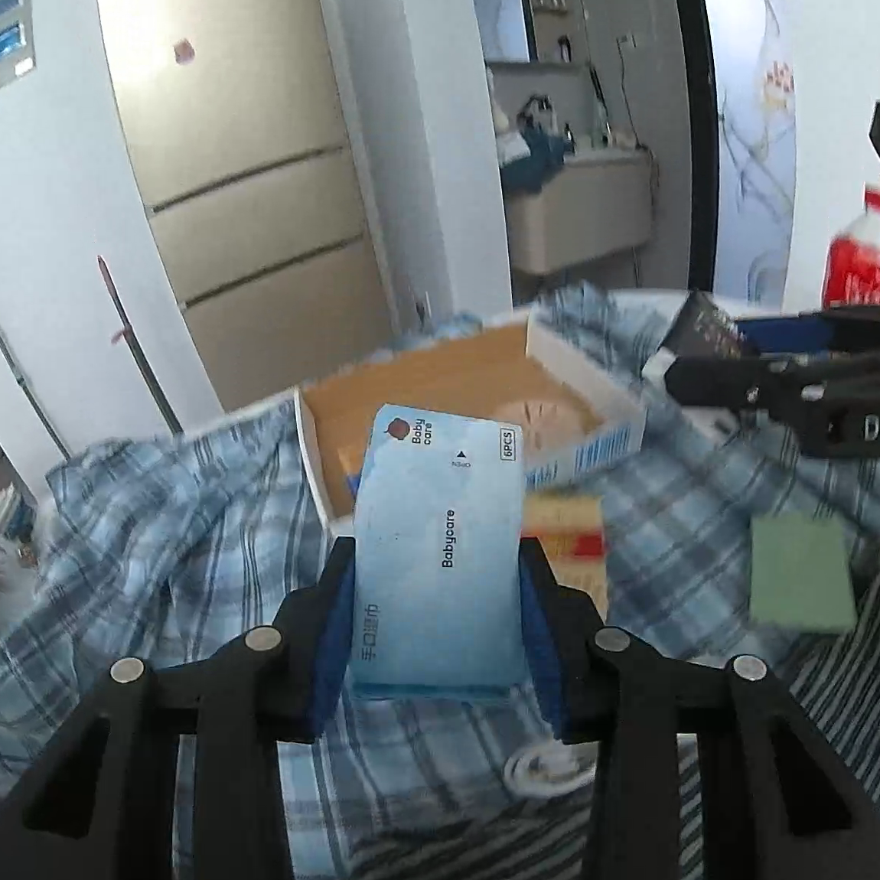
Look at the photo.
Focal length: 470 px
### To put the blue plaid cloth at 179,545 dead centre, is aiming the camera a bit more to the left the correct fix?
yes

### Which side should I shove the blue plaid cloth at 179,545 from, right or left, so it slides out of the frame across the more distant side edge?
left

